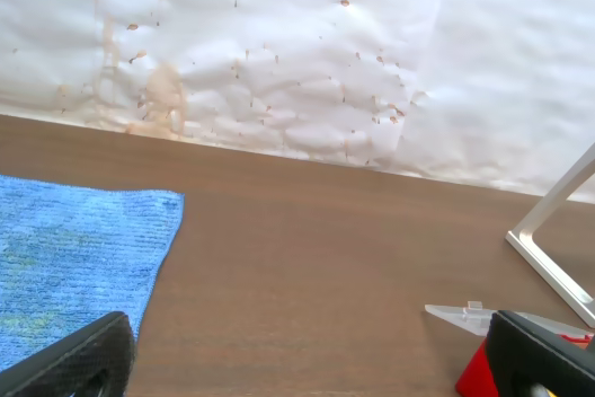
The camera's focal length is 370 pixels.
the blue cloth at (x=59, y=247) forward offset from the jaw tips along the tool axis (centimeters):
19.4
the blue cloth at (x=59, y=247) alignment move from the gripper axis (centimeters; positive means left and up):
[23.7, -11.6]
